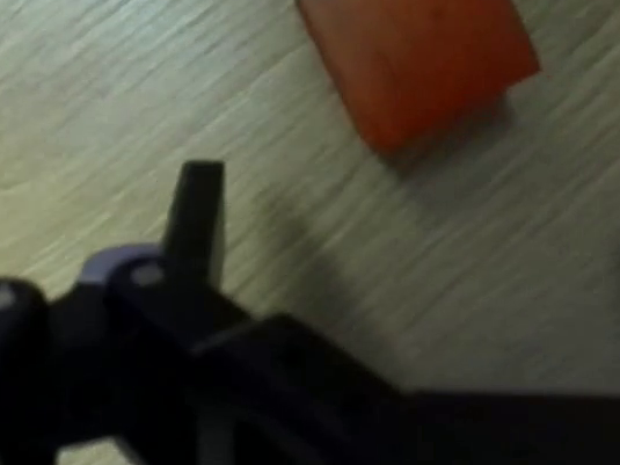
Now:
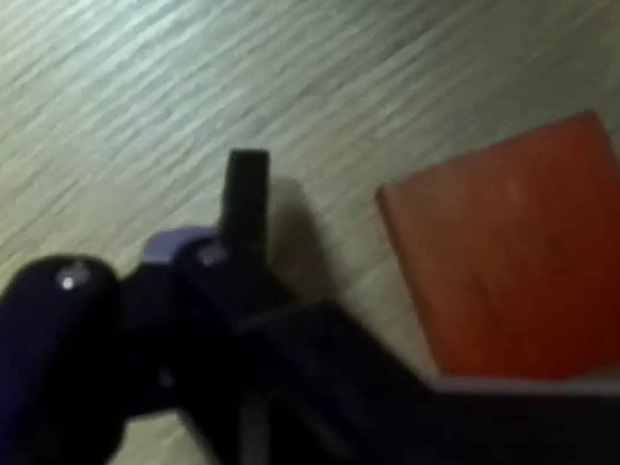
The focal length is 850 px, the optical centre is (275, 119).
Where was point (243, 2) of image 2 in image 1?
out of view
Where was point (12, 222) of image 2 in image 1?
out of view
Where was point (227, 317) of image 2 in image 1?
on the gripper
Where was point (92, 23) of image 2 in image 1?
out of view
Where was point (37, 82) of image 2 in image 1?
out of view
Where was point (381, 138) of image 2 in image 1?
out of view
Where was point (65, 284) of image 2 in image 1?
on the gripper
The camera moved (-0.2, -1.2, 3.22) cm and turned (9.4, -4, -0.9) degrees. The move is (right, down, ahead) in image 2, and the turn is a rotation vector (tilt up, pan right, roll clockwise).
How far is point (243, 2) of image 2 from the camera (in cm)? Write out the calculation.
Match in image 1: out of view, so can't triangulate
Depth by eye: about 18.6 cm
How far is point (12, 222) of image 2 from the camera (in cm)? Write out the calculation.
Match in image 1: out of view, so can't triangulate
Depth by eye: about 18.2 cm
